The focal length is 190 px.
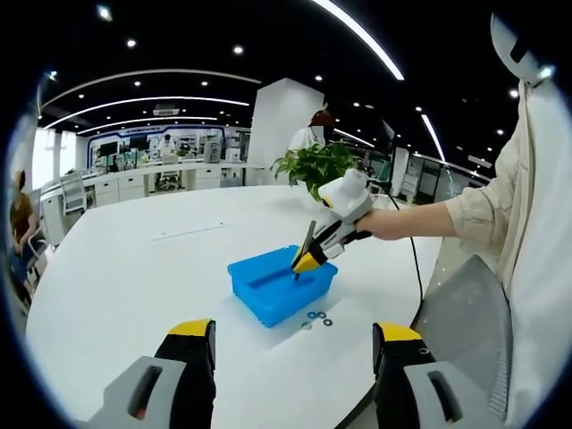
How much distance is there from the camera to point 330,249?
12.00 inches

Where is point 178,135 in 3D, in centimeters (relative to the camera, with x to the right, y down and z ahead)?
(-349.1, -283.2, 421.2)

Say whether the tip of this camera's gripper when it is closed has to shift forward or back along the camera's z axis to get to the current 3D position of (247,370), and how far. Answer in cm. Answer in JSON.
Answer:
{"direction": "forward", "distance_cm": 6.7}

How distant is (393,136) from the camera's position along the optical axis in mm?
1803

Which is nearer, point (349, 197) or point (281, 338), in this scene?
point (281, 338)

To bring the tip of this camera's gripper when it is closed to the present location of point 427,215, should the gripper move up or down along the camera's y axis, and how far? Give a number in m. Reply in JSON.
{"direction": "up", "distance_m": 0.084}

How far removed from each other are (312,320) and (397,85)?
11.407ft

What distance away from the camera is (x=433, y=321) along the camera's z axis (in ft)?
0.895

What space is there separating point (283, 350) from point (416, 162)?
577.4 cm

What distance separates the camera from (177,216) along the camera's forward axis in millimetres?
593

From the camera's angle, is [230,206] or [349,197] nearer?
[349,197]

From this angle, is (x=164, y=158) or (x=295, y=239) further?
(x=164, y=158)

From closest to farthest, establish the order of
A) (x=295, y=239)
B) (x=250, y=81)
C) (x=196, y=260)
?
(x=196, y=260) → (x=295, y=239) → (x=250, y=81)

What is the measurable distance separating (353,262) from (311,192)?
41.4 centimetres

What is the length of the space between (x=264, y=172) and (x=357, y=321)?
3039mm

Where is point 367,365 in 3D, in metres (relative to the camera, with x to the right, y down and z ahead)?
(0.100, 0.189, 0.202)

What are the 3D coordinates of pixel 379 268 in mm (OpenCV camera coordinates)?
(217, 98, 457)

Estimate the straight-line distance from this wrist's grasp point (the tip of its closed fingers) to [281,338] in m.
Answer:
0.161

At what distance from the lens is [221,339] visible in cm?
22.0

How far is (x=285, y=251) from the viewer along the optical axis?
388mm

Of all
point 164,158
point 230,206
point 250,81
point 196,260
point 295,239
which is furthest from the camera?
point 164,158

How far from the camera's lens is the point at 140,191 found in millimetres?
1786

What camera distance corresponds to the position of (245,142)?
497.7 centimetres

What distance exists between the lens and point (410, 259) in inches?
20.68

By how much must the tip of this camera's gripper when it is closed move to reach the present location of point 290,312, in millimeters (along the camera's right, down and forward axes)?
(-14, 68, 160)

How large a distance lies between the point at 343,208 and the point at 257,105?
3741 mm

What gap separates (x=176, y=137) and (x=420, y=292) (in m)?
6.157
